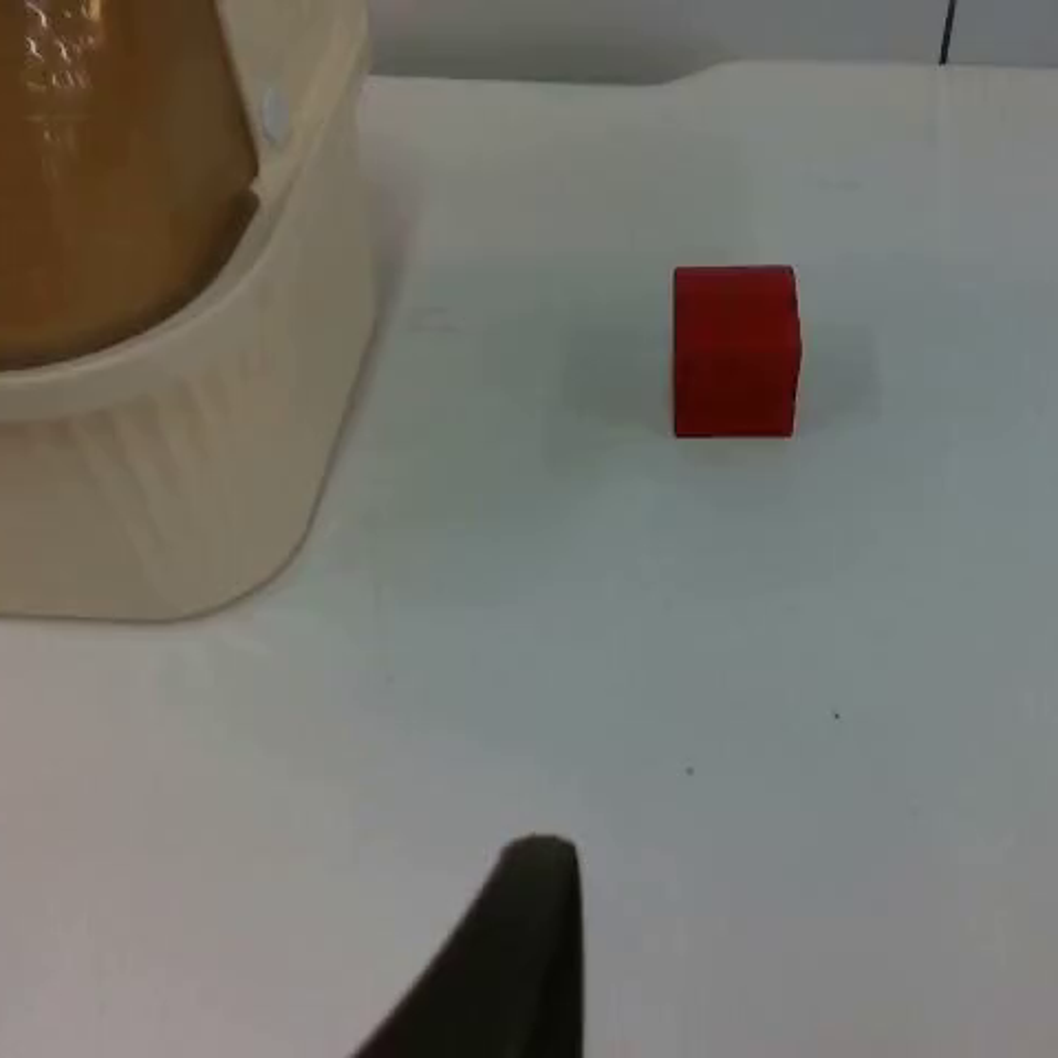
Width across the red block at (x=735, y=351), please. Tell me briefly.
Answer: My estimate is 1.9 inches.
What's the distance from my viewpoint to the red block at (x=735, y=351)? Tell me briefly.
Answer: 20.5 inches or so.
